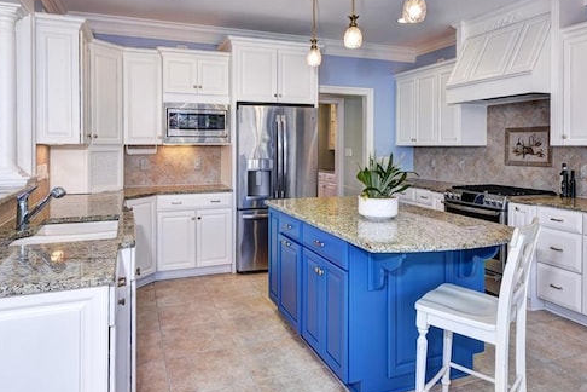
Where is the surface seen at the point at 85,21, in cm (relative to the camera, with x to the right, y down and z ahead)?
(-165, -138, 330)

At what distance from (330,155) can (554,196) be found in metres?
4.32

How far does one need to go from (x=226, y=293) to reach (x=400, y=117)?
10.6 feet

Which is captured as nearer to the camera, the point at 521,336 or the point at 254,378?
the point at 521,336

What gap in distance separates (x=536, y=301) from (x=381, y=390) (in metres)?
1.97

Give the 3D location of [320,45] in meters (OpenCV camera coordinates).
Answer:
(0.30, -1.67, 4.60)

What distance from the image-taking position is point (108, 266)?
1.64 metres

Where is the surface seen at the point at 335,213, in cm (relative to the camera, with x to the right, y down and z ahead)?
(27, 11, 274)

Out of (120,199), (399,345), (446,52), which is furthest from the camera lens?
(446,52)

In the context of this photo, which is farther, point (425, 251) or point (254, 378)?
point (254, 378)

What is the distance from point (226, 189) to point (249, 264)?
0.83 meters

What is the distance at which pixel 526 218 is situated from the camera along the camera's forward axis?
3.47 meters

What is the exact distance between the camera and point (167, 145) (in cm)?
471

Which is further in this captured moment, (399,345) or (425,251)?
(399,345)

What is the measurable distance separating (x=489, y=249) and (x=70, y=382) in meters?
2.01

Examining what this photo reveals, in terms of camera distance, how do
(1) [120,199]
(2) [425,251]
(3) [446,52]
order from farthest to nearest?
(3) [446,52], (1) [120,199], (2) [425,251]

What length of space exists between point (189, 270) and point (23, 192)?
7.02 ft

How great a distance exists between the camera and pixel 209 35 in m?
4.73

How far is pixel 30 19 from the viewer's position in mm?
3012

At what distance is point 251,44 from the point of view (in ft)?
14.3

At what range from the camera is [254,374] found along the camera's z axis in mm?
2562

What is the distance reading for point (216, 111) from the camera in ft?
14.6

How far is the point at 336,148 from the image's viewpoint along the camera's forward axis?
657 centimetres
